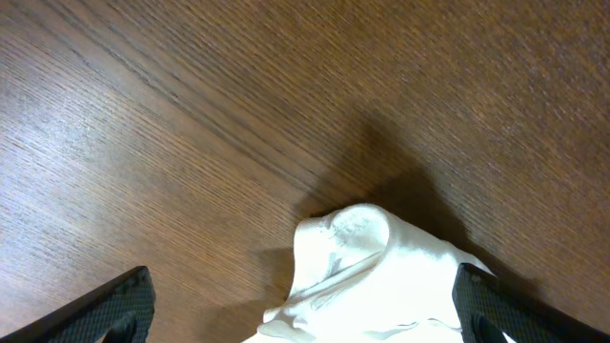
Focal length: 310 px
Does the spot at column 439, row 148 fall at a range of less than 250 mm from the camera?

yep

The spot at column 56, row 199 or the spot at column 505, row 203, which one's closer? Tell me briefly.

The spot at column 505, row 203, it seems.

Please estimate how far the spot at column 559, row 34 lies from the spot at column 505, row 203. Tell me briefly.

Roughly 78 mm.

What distance is the spot at column 559, row 34 from the camera at? Tell me briefly.

Maybe 121 mm.

Can you tell how far the spot at column 352, row 162 is from the camera? Tell me briefly.

About 153 mm from the camera.

How far away from the viewer does the spot at column 170, row 294 sit? Tell me briefly.

207 mm or so.

Need depth of the spot at column 264, row 291 from the camera. Tell me briefly.

I'd say 198 mm.

